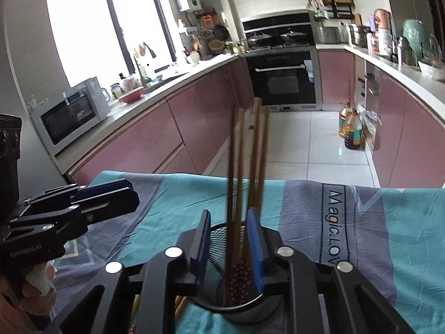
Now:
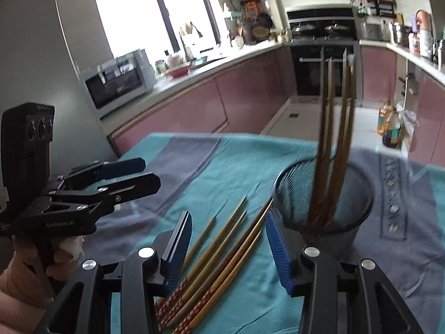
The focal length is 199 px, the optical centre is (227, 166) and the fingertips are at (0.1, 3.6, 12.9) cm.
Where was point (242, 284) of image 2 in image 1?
[181, 330]
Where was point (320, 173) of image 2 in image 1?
[231, 239]
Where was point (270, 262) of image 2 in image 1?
[203, 311]
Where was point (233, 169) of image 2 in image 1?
[172, 213]
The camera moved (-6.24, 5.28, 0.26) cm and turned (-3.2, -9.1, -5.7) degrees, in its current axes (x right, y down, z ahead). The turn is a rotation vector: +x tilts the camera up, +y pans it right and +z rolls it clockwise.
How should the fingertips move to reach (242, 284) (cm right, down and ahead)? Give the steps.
Match in image 1: (181, 330)
Lens distortion: too large to triangulate
Depth by eye ≈ 19.0 cm
Right of the camera ≈ 1.6 cm
Down from the camera ≈ 12.9 cm
From the fingertips = (right, down, depth) − fingertips = (1.6, 12.9, 19.0) − (0.1, 3.6, 12.9) = (1.5, 9.3, 6.1) cm
If I closed now, would that point be between the fingertips? no
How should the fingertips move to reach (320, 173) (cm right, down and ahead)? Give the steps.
Match in image 1: (231, 239)
Lens distortion: too large to triangulate
Depth by eye ≈ 17.1 cm
Right of the camera ≈ 8.7 cm
Down from the camera ≈ 0.7 cm
From the fingertips = (right, down, depth) − fingertips = (8.7, 0.7, 17.1) − (0.1, 3.6, 12.9) = (8.6, -2.9, 4.2) cm
If I closed now, would that point be between the fingertips? no
